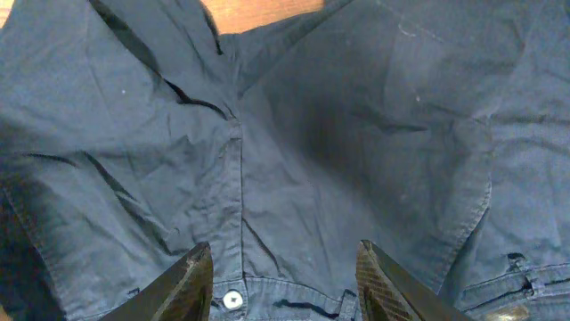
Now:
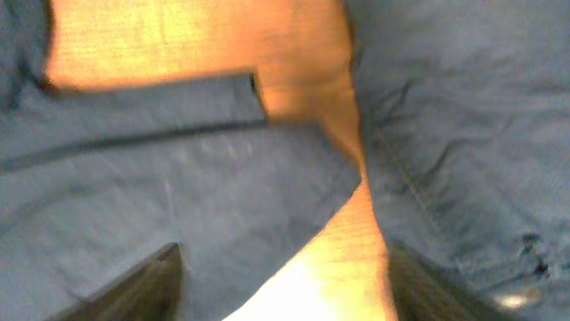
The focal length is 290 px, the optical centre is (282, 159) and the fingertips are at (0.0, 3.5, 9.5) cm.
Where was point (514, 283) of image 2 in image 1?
[502, 299]
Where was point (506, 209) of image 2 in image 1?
[490, 230]
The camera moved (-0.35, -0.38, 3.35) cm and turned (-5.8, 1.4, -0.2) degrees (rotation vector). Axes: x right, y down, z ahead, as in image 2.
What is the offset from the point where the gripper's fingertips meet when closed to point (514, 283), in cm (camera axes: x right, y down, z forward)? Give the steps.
Match in image 1: (502, 299)
Lens distortion: small
With the camera's turn undone = (502, 299) rotated by (5.8, -1.4, 0.2) degrees = (482, 263)
Disparity in x = 482 - 514 = -32 px
Pixels from centre = 482 - 282 = 200 px
Depth = (focal length * move right - pixels from centre * move ahead) / disparity = (290 * (-0.35) - 200 * 3.35) / (-32) = (-101.5 - 670) / (-32) = -771.5 / (-32) = 24.1 cm
Right of the camera ~ 19.5 cm
Down from the camera ~ 10.4 cm
From the fingertips = (right, down, depth) - fingertips = (19.5, 10.4, 24.1) - (0.0, 3.5, 9.5) = (19.5, 6.9, 14.6) cm
Would closing now pinch that exact spot? no
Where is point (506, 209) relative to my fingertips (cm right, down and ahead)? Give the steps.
Match in image 1: (490, 230)
Lens distortion: small
With the camera's turn undone = (490, 230) rotated by (5.8, -1.4, 0.2) degrees = (475, 199)
Disparity in x = 475 - 506 = -31 px
Pixels from centre = 475 - 282 = 193 px
Depth = (focal length * move right - pixels from centre * move ahead) / disparity = (290 * (-0.35) - 193 * 3.35) / (-31) = (-101.5 - 646.55) / (-31) = -748.05 / (-31) = 24.1 cm
Right of the camera ~ 18.8 cm
Down from the camera ~ 4.3 cm
From the fingertips = (right, down, depth) - fingertips = (18.8, 4.3, 24.1) - (0.0, 3.5, 9.5) = (18.8, 0.8, 14.6) cm
Would closing now pinch that exact spot? no
